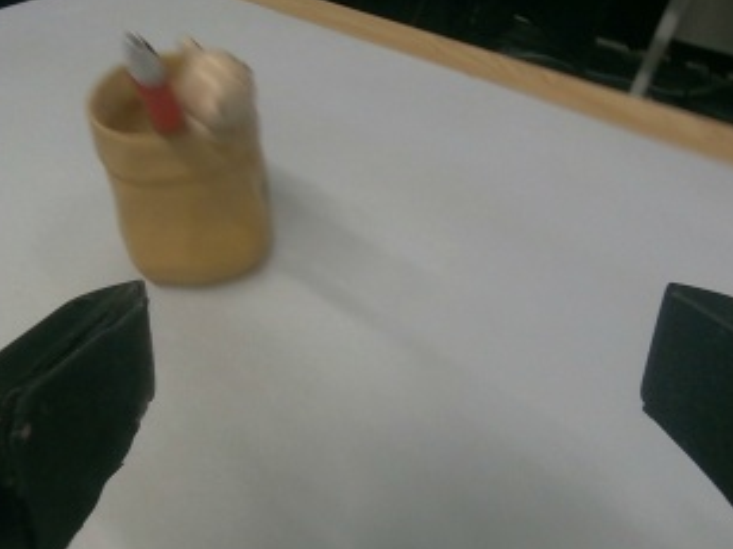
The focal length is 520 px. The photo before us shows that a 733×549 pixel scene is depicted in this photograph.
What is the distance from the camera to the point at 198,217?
21.2 centimetres

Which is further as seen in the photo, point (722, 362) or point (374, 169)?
point (374, 169)

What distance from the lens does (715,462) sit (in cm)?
7.6

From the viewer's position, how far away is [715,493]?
0.191 m

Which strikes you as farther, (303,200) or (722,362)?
(303,200)

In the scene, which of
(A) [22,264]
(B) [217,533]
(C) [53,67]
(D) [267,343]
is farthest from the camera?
(C) [53,67]

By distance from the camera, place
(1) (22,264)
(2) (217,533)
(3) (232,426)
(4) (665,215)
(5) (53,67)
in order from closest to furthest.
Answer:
(2) (217,533) < (3) (232,426) < (1) (22,264) < (4) (665,215) < (5) (53,67)

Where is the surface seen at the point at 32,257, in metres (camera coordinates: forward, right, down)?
(0.249, -0.166, -0.008)

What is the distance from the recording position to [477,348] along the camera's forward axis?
8.99 inches

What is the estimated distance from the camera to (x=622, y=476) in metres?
0.193

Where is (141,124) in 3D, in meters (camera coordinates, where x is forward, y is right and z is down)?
(0.239, -0.106, -0.071)

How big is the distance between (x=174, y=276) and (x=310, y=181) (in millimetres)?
108

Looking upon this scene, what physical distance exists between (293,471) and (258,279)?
0.097 meters

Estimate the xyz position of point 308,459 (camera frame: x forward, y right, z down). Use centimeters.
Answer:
(18.9, -2.2, 6.8)

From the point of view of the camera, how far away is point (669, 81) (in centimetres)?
179.4

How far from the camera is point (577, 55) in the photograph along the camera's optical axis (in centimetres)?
178.9

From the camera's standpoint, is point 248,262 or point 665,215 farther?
point 665,215

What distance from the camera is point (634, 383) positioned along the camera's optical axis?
0.724 ft

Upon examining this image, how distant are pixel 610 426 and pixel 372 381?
0.095 m

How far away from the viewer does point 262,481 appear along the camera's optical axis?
18.2 centimetres

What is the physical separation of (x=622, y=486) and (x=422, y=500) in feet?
0.241

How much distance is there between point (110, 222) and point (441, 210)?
0.180 meters

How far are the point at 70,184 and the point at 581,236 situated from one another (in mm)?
289
